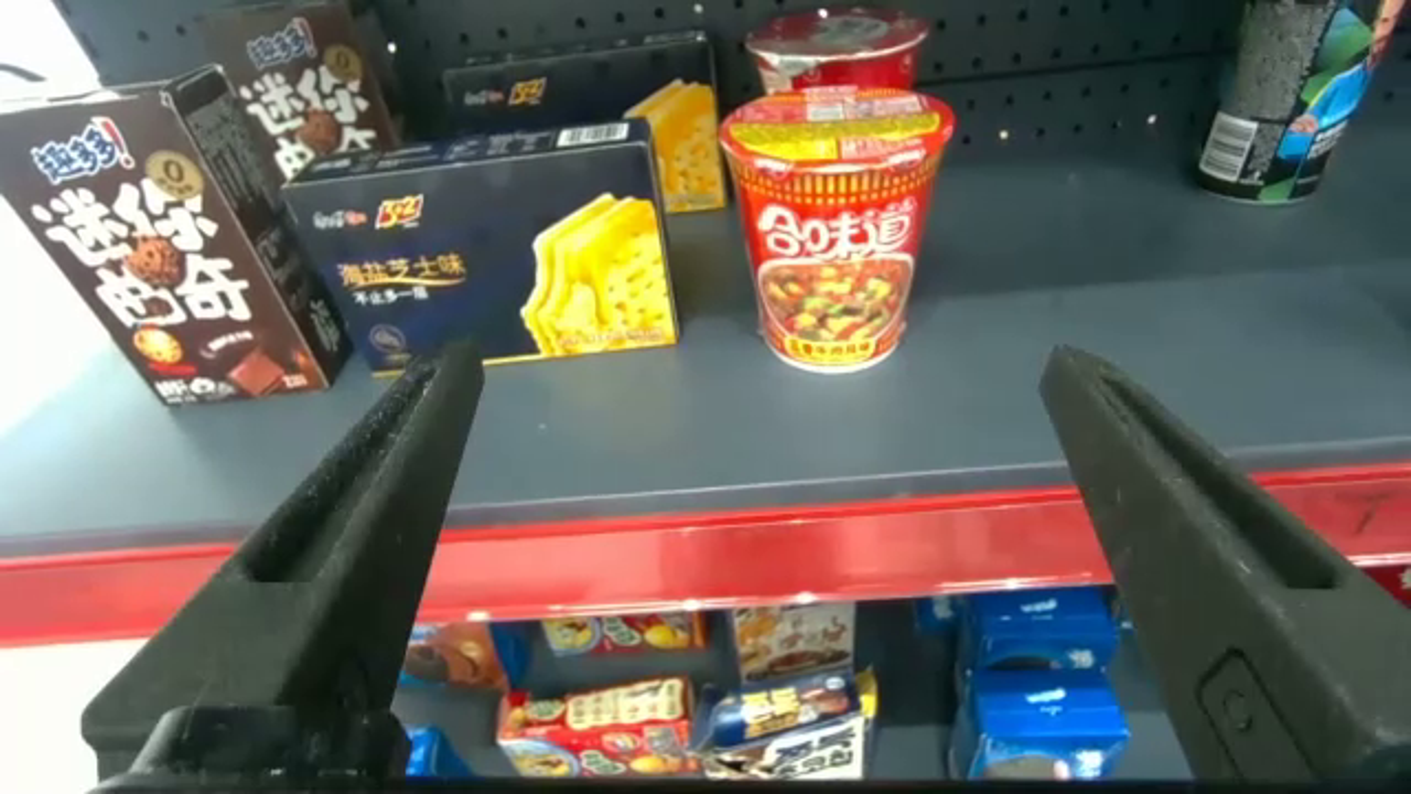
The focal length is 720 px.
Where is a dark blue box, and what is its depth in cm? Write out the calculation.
Position in the image: (497, 265)
Edges: (317, 271), (667, 230)
Apparent size = √((667 − 317)² + (271 − 230)²) = 352 px
Real size ≈ 15.7 cm
Distance from the camera = focal length × real size ÷ apparent size = 720 × 15.7 ÷ 352 = 32.1 cm
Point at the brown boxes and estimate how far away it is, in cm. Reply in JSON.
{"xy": [148, 243], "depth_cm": 30.3}
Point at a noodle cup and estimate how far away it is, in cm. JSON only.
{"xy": [834, 232], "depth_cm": 27.6}
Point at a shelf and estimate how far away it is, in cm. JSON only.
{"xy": [662, 442], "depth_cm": 30.1}
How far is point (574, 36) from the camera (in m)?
0.437
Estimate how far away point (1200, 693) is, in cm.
8.3
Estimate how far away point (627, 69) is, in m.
0.414
